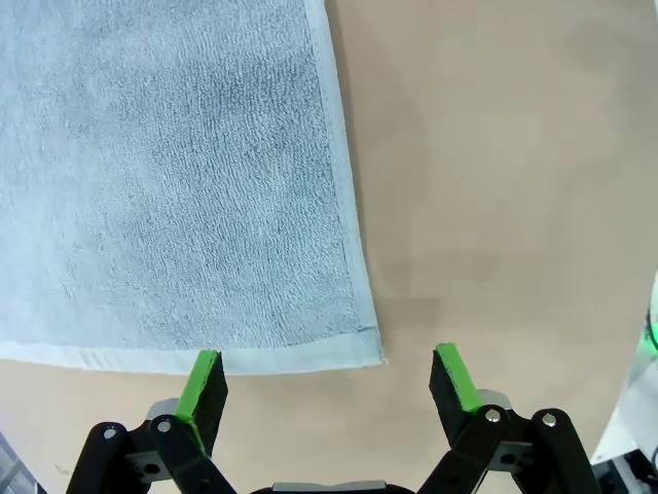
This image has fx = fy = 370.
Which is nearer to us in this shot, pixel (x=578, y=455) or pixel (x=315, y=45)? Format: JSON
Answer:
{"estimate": "pixel (x=578, y=455)"}
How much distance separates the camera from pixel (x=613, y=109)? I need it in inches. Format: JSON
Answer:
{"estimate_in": 4.9}
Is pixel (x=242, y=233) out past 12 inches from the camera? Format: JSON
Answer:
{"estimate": false}
